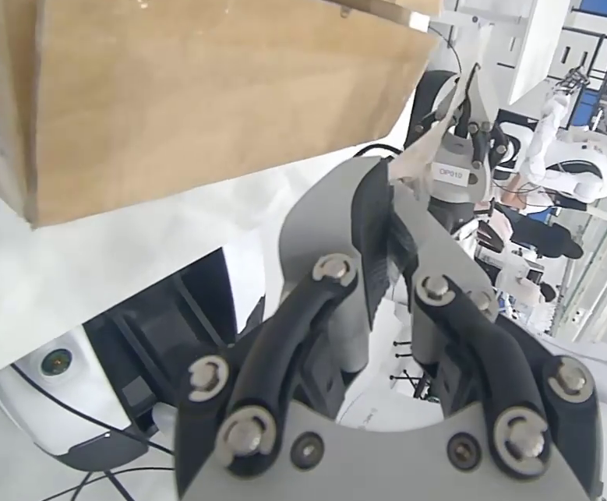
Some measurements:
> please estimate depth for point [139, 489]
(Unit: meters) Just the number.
1.683
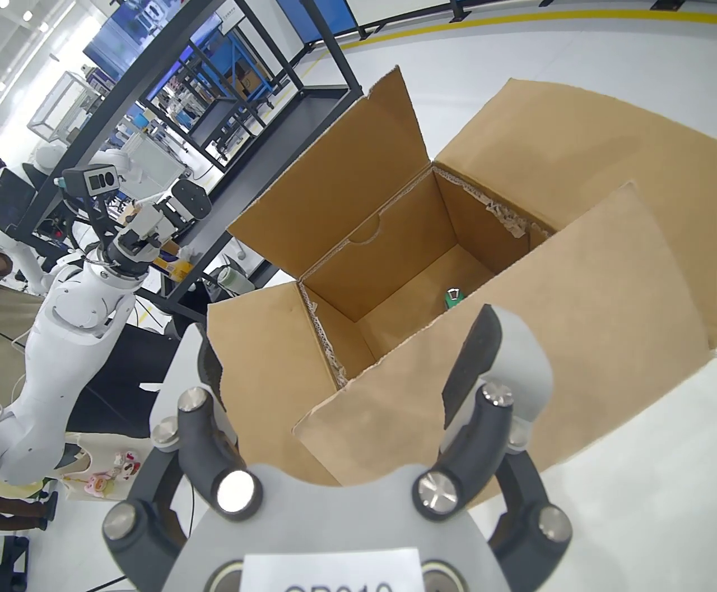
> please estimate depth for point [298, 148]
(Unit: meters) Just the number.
0.713
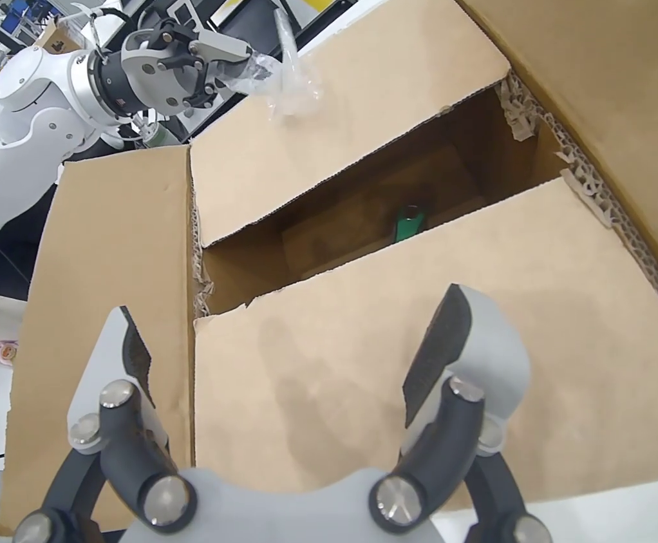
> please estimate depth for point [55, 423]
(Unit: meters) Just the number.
0.173
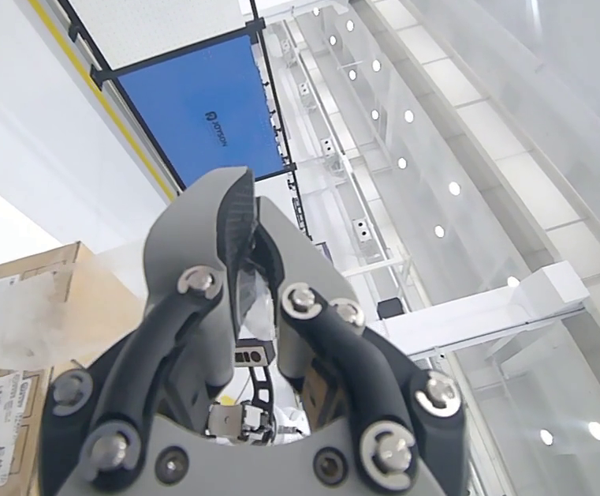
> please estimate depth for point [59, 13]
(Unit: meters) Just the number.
1.878
